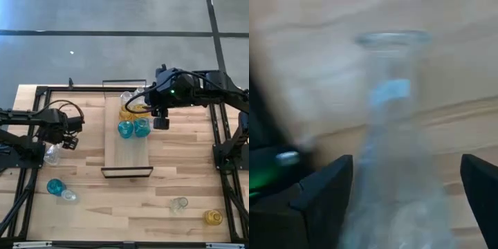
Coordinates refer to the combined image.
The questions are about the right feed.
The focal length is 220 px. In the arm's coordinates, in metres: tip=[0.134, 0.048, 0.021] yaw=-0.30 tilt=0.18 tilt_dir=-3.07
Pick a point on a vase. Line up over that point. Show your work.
Vase: at (394, 139)
Spot straight below the gripper: (415, 130)
Offset right in the image: about -0.014 m
Offset up in the image: about -0.009 m
Image right, in the arm's axes = (cos(yaw), sin(yaw)) = (cos(-0.30), sin(-0.30)) = (0.955, -0.296)
Image up, in the arm's axes = (-sin(yaw), cos(yaw)) = (0.296, 0.955)
Move = offset right * image right + offset up * image up = -0.014 * (0.955, -0.296) + (-0.009) * (0.296, 0.955) = (-0.016, -0.004) m
New position = tip + move = (0.134, 0.048) + (-0.016, -0.004) = (0.118, 0.044) m
Length of the move = sqrt((-0.016)^2 + (-0.004)^2) = 0.016 m
Already lined up (within 0.02 m)? 0.016 < 0.02, so yes
